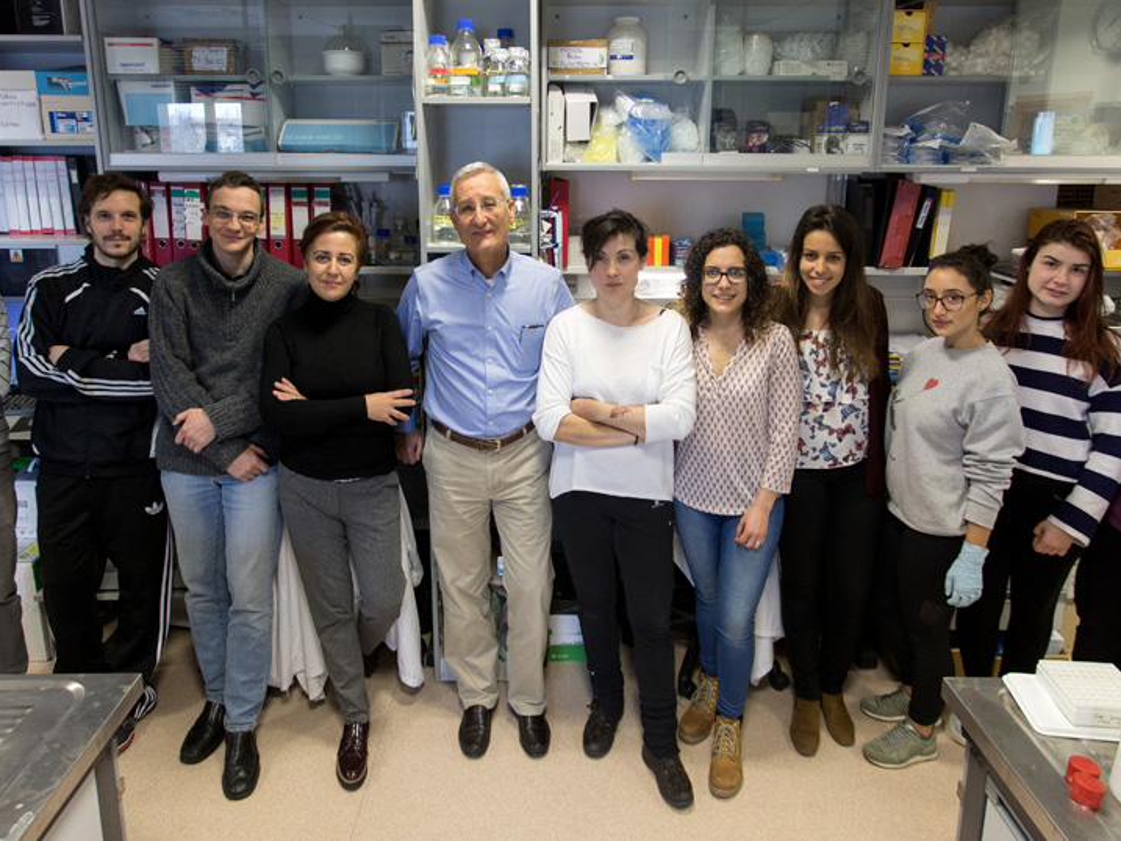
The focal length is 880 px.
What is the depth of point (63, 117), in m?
3.158
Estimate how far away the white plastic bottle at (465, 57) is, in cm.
281.1
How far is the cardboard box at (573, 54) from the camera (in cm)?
303.5
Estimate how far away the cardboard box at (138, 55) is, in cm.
304.7
